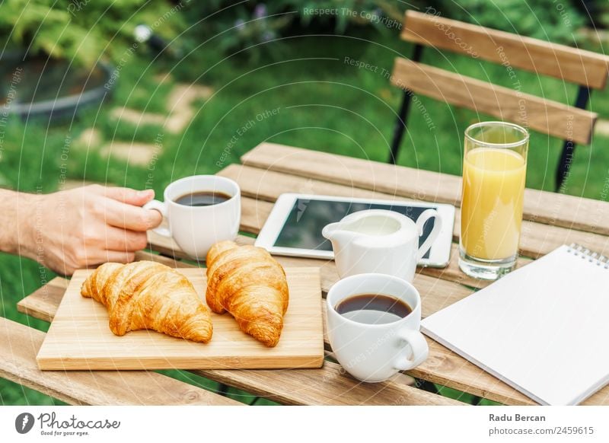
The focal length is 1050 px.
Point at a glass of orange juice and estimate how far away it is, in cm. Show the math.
Pixel: (492, 198)
Opposite edges: (485, 278), (498, 122)
Size in pixels = sqrt((498 - 485)**2 + (278 - 122)**2) = 157 px
Actual size ~ 15.0 cm
Depth = focal length * actual size / size in pixels = 1050 * 15.0 / 157 = 100.3 cm
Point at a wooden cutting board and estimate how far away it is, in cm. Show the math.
Pixel: (167, 352)
Opposite edges: (43, 342), (322, 329)
Size in pixels = sqrt((322 - 43)**2 + (342 - 329)**2) = 279 px
Actual size ~ 24.4 cm
Depth = focal length * actual size / size in pixels = 1050 * 24.4 / 279 = 91.8 cm
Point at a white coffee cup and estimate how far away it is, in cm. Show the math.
Pixel: (376, 338)
Opposite edges: (352, 275), (394, 374)
Size in pixels = sqrt((394 - 352)**2 + (374 - 275)**2) = 108 px
Actual size ~ 8.8 cm
Depth = focal length * actual size / size in pixels = 1050 * 8.8 / 108 = 85.6 cm
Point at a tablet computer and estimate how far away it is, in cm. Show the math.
Pixel: (325, 210)
Opposite edges: (264, 224), (451, 227)
Size in pixels = sqrt((451 - 264)**2 + (227 - 224)**2) = 187 px
Actual size ~ 19.9 cm
Depth = focal length * actual size / size in pixels = 1050 * 19.9 / 187 = 111.7 cm
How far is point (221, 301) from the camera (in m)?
0.94
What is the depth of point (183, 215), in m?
1.04
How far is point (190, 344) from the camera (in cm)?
91.8
